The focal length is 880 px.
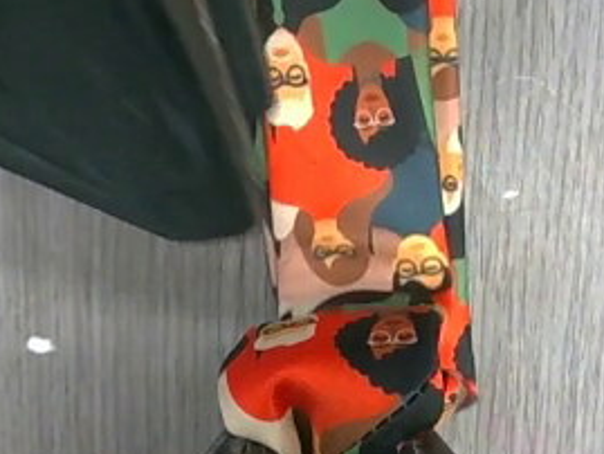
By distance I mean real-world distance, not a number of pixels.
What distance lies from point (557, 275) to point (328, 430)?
0.078 m

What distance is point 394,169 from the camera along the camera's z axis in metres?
0.172

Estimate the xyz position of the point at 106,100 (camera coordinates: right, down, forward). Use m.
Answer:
(-0.020, -0.013, 0.094)

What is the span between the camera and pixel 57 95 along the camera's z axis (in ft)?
0.304

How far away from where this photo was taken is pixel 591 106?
0.178m

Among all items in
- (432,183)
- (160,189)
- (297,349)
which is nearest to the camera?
(160,189)

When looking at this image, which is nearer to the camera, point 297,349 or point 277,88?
point 297,349

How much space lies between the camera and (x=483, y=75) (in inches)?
7.06

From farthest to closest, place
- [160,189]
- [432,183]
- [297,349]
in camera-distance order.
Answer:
[432,183] → [297,349] → [160,189]

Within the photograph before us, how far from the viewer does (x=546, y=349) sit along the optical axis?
0.597 feet

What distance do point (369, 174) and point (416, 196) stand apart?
1.0cm

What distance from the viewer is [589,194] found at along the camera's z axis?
0.588ft

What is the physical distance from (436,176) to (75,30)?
9.9 centimetres

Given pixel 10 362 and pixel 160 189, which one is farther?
pixel 10 362

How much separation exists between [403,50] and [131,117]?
8.5 centimetres

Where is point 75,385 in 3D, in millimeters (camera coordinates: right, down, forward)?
(-48, 34, 190)

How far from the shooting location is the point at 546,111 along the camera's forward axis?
17.9cm

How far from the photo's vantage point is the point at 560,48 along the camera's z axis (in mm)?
178

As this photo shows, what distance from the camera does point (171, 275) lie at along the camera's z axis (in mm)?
186

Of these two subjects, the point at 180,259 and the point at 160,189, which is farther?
the point at 180,259

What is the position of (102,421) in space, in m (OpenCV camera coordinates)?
(-0.043, 0.042, 0.190)

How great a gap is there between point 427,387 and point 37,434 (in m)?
0.103
